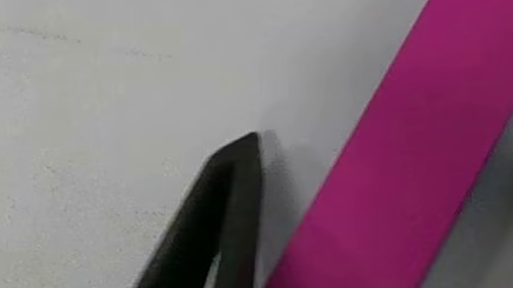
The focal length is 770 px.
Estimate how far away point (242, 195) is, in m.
0.12
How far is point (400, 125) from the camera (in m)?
0.12
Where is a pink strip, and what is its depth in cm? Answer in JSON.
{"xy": [365, 242], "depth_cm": 11.3}
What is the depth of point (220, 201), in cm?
12.4
